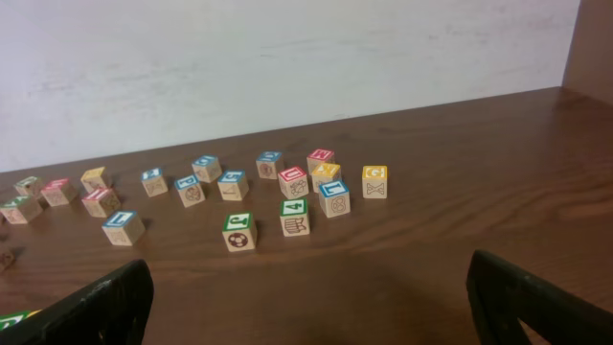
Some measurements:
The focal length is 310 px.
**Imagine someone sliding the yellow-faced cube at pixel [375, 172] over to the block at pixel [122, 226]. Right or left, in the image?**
left

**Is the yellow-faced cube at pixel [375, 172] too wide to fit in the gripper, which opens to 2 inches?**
no

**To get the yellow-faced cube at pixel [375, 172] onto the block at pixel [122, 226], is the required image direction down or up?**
down

